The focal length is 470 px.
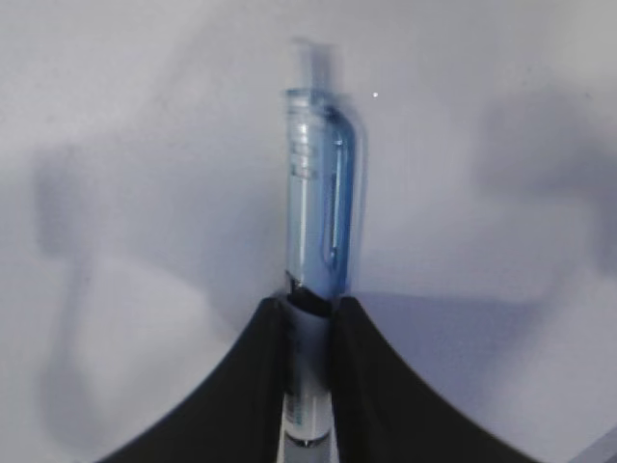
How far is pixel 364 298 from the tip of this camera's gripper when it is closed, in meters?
0.016

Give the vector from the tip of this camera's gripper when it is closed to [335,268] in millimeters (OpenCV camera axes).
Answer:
(7, -12, -7)

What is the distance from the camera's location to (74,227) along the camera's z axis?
4.92 inches

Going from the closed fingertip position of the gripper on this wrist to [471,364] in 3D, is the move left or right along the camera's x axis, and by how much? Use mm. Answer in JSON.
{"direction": "right", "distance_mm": 43}

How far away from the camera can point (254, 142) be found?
0.385 ft

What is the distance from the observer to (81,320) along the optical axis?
0.424 feet

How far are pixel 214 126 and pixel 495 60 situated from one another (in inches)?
2.69

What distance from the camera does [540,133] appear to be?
112mm

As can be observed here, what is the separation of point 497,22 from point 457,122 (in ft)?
0.078

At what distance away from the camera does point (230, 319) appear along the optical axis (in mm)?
126

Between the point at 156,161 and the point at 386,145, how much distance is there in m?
0.058

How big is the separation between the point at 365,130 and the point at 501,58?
35mm

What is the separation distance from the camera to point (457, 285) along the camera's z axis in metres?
0.119

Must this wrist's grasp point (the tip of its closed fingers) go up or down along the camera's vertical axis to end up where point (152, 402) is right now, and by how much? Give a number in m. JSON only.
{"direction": "down", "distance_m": 0.027}

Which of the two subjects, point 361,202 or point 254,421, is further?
point 361,202

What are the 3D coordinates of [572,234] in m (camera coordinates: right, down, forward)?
(0.063, 0.005, 0.115)

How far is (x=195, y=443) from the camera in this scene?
0.208 ft

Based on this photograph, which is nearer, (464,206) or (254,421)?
(254,421)

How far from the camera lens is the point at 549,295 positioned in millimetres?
118

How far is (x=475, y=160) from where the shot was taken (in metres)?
0.114

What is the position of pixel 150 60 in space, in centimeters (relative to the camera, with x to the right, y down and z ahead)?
(-3.9, -3.7, 11.6)

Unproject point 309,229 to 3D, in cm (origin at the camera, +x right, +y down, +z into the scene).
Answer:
(0.0, 0.4, 11.2)

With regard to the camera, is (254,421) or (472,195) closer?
(254,421)
